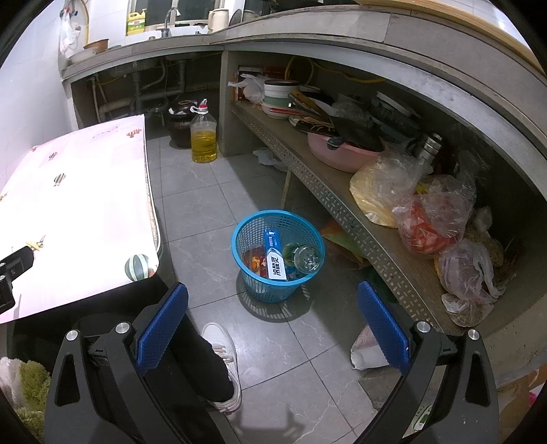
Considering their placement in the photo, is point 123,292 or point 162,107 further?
point 162,107

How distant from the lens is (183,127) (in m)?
1.146

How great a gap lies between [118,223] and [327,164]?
1.741 ft

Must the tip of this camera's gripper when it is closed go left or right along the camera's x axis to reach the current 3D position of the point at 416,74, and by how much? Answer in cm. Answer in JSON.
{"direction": "right", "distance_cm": 19.7}

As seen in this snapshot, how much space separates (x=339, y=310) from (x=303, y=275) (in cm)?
22.9

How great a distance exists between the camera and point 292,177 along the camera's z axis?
0.711 m

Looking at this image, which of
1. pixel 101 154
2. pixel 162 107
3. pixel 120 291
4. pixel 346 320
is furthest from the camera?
pixel 162 107

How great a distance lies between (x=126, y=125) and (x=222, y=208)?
0.564 m

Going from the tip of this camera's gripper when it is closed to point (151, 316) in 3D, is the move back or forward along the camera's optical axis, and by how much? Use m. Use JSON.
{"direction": "back", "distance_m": 0.057}

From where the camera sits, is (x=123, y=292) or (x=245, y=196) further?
(x=245, y=196)

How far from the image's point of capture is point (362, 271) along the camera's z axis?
0.754 meters

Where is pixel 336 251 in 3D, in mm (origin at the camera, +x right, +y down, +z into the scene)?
(228, 99, 708)

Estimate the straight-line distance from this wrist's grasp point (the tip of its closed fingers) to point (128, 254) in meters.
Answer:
0.159

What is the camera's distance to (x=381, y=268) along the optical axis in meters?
0.382

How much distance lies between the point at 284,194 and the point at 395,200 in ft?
1.500

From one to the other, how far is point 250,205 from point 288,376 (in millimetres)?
717

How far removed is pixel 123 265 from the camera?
17.1cm

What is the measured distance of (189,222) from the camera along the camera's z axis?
2.772 ft

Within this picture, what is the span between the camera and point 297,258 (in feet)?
1.555

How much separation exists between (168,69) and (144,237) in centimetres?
151.3

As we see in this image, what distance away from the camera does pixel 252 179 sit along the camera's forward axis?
3.634 feet

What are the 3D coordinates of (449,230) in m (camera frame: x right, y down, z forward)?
(0.330, 0.012, 0.286)

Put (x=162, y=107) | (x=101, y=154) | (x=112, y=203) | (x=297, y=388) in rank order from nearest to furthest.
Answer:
(x=112, y=203) → (x=101, y=154) → (x=297, y=388) → (x=162, y=107)

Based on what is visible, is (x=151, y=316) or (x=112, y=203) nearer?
(x=151, y=316)

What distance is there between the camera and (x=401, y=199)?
1.187 feet

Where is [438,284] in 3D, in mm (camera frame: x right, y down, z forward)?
(339, 123, 313)

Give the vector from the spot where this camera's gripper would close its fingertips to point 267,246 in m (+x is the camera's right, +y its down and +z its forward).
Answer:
(-0.013, 0.029, 0.459)
